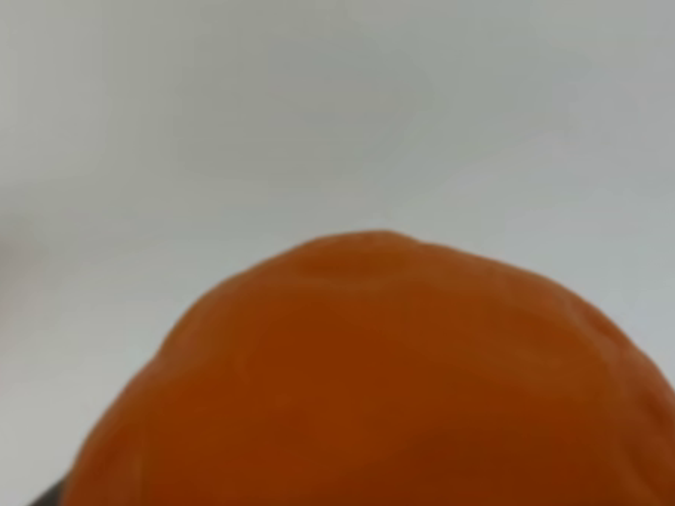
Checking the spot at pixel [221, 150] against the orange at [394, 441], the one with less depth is the orange at [394, 441].
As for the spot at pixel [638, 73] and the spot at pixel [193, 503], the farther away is the spot at pixel [638, 73].
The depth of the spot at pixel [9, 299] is 23.2 cm.
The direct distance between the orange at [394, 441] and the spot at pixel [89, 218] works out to 16.8 cm.
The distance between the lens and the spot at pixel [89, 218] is 22.7 cm.
